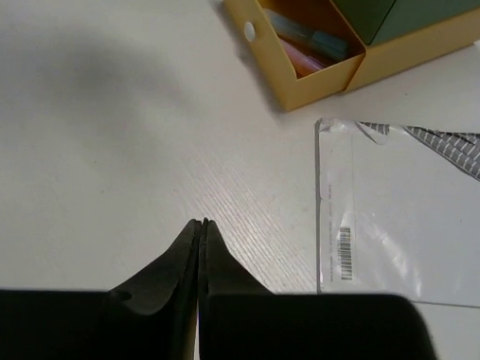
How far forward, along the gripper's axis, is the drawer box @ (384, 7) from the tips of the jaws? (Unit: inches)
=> The drawer box @ (384, 7) is 9.2in ahead.
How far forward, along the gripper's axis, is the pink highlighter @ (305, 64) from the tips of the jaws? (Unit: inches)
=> The pink highlighter @ (305, 64) is 11.2in ahead.
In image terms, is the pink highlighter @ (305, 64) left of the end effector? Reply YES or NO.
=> NO
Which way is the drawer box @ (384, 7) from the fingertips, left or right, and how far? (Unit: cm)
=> Looks like 14.6cm right.
